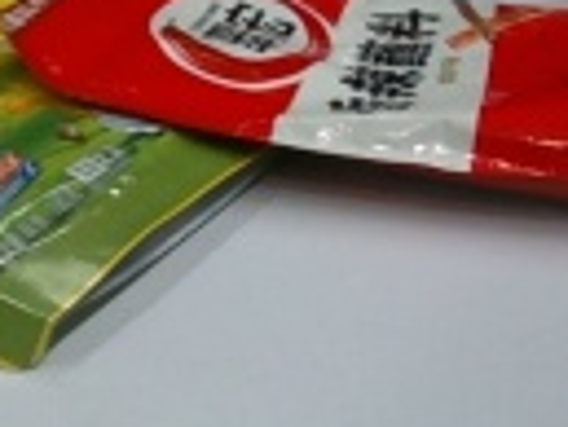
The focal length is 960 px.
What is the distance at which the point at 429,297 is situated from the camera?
10.04 inches

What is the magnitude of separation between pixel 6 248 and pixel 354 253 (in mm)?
95

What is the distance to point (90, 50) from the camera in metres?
0.30

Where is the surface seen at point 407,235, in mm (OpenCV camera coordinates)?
(35, 6, 278)

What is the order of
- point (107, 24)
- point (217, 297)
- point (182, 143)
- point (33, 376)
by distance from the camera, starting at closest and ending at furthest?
1. point (33, 376)
2. point (217, 297)
3. point (182, 143)
4. point (107, 24)

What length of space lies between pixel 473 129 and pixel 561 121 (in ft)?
0.09

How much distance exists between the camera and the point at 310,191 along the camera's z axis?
294mm

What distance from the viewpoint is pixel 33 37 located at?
29.8 cm

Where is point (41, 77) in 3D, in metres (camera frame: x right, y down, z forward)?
(-0.075, -0.042, 0.288)

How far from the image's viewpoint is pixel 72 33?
1.010 ft

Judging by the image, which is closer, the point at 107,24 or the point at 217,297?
the point at 217,297

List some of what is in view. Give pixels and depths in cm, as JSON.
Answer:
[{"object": "red packet", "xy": [354, 68], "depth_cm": 33.3}]

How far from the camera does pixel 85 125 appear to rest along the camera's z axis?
10.87 inches

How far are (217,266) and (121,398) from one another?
0.05m

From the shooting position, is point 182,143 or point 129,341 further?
point 182,143

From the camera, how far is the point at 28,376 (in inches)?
8.74

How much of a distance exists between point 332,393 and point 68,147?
0.10 meters

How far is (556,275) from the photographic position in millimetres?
267
